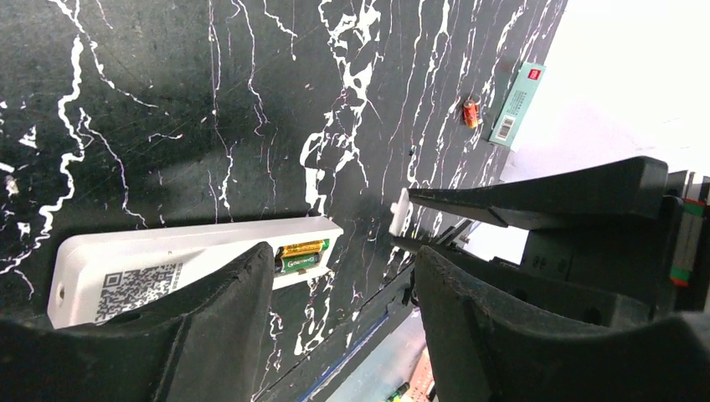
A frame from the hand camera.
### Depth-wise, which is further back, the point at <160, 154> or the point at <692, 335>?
The point at <160, 154>.

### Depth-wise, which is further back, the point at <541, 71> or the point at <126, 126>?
The point at <541, 71>.

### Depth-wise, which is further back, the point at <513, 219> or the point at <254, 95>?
The point at <513, 219>.

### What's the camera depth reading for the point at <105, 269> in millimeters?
118 millimetres.

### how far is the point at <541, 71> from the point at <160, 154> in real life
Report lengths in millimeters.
488 millimetres.

